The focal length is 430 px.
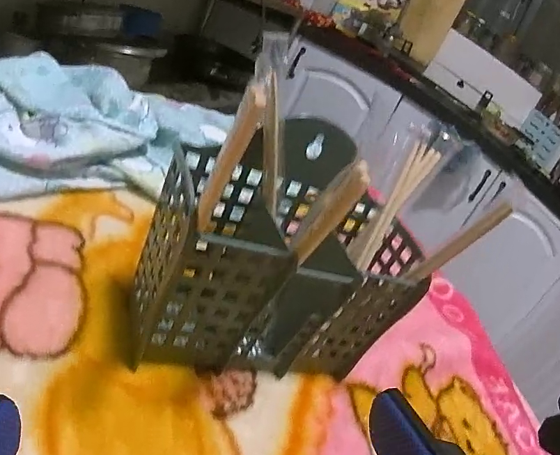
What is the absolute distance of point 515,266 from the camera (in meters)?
1.367

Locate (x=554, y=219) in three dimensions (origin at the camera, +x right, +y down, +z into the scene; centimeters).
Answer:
(95.4, -6.2, 126.3)

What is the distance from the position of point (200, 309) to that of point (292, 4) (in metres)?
1.361

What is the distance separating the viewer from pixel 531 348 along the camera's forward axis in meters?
1.236

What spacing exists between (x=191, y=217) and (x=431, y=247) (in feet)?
4.679

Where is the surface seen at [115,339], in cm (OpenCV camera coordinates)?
(-10.3, 7.1, 25.3)

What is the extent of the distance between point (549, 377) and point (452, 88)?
127.7 centimetres

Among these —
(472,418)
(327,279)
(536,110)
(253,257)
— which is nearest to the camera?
(253,257)

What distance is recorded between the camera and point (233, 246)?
210 millimetres

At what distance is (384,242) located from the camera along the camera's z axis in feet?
1.065

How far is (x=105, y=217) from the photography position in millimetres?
343

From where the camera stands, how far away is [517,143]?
1584 millimetres

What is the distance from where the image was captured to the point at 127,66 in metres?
0.837

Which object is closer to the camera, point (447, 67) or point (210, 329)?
point (210, 329)

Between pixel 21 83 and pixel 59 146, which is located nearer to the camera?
pixel 59 146

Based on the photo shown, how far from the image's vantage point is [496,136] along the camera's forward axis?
154.6cm

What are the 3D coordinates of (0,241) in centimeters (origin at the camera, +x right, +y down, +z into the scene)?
(-20.0, 0.5, 26.4)

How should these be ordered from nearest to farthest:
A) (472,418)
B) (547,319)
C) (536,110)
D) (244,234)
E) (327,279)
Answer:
(327,279) → (244,234) → (472,418) → (547,319) → (536,110)

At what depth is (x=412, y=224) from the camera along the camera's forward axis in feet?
4.898

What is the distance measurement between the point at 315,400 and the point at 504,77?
6.173 feet

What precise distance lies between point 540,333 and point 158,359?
4.620ft

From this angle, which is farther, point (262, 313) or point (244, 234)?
point (244, 234)

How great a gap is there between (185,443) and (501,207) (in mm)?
237
